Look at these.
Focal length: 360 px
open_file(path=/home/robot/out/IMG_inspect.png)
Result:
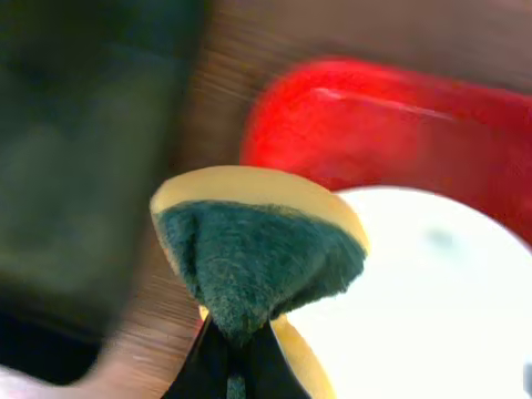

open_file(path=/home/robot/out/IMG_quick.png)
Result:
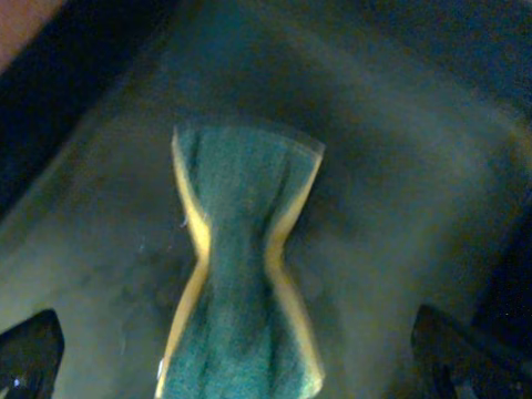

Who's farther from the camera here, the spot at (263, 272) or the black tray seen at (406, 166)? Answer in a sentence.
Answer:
Between the spot at (263, 272) and the black tray seen at (406, 166), the object deeper in the scene is the black tray seen at (406, 166).
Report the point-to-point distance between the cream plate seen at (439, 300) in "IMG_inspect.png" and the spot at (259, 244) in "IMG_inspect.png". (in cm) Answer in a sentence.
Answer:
A string stretched from the cream plate seen at (439, 300) in "IMG_inspect.png" to the spot at (259, 244) in "IMG_inspect.png" would measure 17.8 cm.
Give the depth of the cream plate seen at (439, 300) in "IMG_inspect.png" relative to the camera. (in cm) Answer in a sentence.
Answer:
The estimated depth of the cream plate seen at (439, 300) in "IMG_inspect.png" from the camera is 21.4 cm.
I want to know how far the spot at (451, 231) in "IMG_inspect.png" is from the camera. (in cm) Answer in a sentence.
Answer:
The spot at (451, 231) in "IMG_inspect.png" has a depth from the camera of 21.6 cm.
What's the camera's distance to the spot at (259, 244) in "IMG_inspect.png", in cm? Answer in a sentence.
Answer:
The spot at (259, 244) in "IMG_inspect.png" lies at roughly 7.6 cm from the camera.
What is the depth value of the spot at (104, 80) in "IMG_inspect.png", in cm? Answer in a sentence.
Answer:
From the look of it, the spot at (104, 80) in "IMG_inspect.png" is 22.8 cm from the camera.
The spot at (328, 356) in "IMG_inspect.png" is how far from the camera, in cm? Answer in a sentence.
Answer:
Along the camera's viewing axis, the spot at (328, 356) in "IMG_inspect.png" is 21.1 cm out.
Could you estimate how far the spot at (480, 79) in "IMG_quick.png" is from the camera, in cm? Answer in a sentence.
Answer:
Measured from the camera, the spot at (480, 79) in "IMG_quick.png" is 16.0 cm away.
